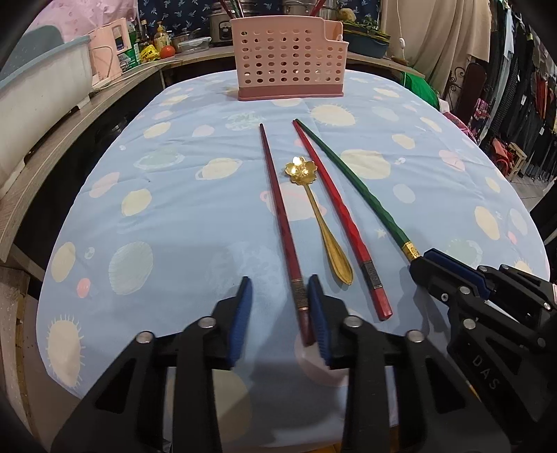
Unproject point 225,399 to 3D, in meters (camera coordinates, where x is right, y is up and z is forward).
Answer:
(-0.030, -0.096, 0.087)

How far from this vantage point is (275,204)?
0.167 m

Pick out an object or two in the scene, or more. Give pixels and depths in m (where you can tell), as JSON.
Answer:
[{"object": "white tub", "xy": [35, 101]}, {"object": "blue planet-print cloth", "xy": [173, 194], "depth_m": 0.177}, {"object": "pink perforated utensil basket", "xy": [288, 66], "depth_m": 0.266}, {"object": "gold flower-bowled spoon", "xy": [300, 170], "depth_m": 0.182}, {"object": "dark red chopstick", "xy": [278, 208], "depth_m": 0.164}]

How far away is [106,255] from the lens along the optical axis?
139 mm

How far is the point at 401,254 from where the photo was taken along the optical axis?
0.139 meters

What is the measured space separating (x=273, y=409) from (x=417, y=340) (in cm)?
8.2

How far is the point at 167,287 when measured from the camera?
0.415ft

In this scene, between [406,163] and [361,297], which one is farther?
[406,163]

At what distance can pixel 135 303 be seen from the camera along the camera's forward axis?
0.117 meters

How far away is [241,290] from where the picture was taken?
0.345ft

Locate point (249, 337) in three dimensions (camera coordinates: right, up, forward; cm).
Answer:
(-1.7, -6.4, 11.0)

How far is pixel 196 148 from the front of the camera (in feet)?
0.720

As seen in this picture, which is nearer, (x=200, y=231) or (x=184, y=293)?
(x=184, y=293)

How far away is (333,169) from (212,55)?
714mm

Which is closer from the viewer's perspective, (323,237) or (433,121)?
(323,237)

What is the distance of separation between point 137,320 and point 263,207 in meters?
0.126

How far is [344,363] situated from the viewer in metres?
0.065

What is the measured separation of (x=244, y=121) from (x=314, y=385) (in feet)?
0.927
